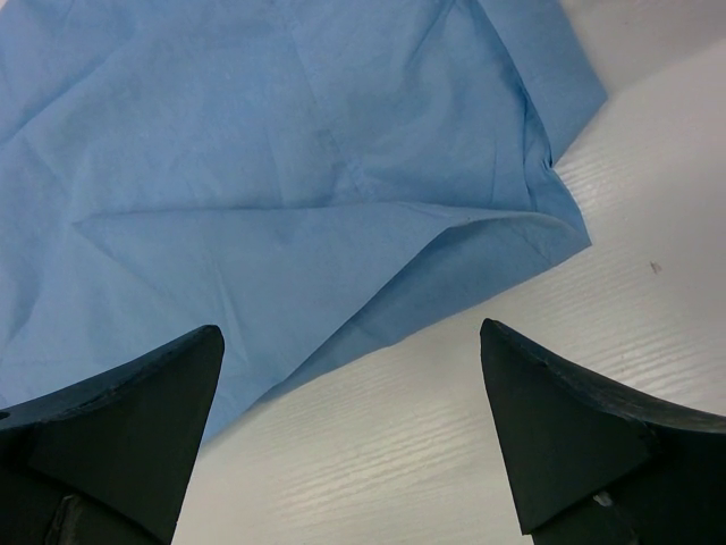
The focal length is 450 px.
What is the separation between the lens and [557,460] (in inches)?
3.55

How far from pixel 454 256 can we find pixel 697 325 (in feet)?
0.407

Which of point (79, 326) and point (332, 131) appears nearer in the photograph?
point (332, 131)

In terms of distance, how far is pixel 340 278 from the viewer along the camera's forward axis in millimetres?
258

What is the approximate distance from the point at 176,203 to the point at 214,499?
19.6cm

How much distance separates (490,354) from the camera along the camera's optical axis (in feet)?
0.453

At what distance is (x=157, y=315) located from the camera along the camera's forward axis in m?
0.292

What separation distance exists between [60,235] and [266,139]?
6.85 inches

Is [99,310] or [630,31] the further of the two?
[99,310]

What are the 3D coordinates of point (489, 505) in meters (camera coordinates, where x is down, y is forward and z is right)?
(0.128, 0.249, 0.069)

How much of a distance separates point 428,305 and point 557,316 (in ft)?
0.224

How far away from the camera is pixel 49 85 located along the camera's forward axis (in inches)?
12.67

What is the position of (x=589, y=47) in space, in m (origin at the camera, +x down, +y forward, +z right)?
(-0.119, 0.231, 0.117)

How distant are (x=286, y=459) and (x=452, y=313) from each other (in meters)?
0.140

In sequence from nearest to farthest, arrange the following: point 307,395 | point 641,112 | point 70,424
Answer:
point 70,424 → point 641,112 → point 307,395

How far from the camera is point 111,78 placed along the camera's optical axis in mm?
305

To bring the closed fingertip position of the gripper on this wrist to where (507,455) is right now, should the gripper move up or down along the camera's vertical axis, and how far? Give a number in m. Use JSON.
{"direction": "down", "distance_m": 0.030}

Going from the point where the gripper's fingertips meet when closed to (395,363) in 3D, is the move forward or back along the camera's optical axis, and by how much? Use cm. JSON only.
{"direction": "forward", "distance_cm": 11.1}

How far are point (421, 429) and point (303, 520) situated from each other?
0.098 m

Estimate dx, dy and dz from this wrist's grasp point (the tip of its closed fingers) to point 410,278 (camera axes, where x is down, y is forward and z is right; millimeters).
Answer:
(-18, 100, 30)

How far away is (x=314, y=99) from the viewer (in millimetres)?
264

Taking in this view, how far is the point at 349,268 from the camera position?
0.257m

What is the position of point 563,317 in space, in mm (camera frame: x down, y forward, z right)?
(22, 237, 105)

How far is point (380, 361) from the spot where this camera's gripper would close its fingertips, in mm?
119

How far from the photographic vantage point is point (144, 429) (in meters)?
0.098

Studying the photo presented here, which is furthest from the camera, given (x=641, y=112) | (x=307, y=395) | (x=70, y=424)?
(x=307, y=395)

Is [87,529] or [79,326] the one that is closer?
[87,529]
